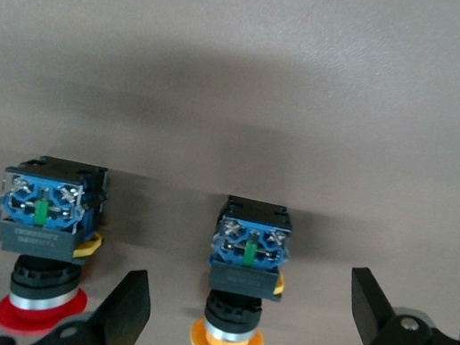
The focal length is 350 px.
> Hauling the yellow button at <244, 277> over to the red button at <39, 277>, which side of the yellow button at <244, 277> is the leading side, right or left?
left
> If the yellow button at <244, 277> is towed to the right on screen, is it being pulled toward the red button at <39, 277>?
no
